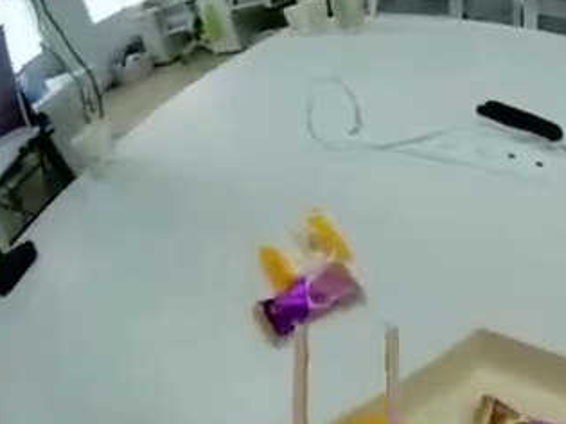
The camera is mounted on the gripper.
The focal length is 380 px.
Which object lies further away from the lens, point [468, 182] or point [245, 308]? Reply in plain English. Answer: Point [468, 182] is further away.
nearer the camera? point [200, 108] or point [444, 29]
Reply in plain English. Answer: Point [200, 108], I think.
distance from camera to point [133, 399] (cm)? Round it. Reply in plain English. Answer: Its depth is about 29 cm.
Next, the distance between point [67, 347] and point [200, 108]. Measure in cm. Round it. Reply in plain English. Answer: approx 52 cm
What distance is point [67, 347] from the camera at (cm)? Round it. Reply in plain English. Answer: Roughly 36 cm from the viewpoint.
